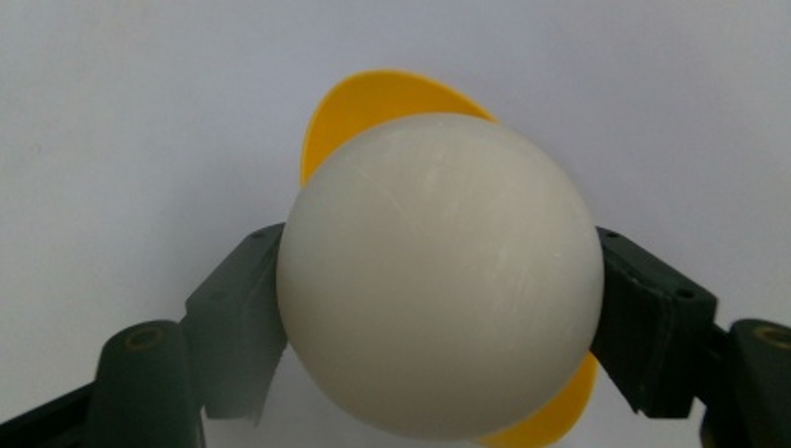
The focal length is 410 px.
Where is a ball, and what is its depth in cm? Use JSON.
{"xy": [441, 277], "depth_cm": 6.7}
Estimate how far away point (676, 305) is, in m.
0.065
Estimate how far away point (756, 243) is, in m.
0.174
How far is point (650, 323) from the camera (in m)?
0.070
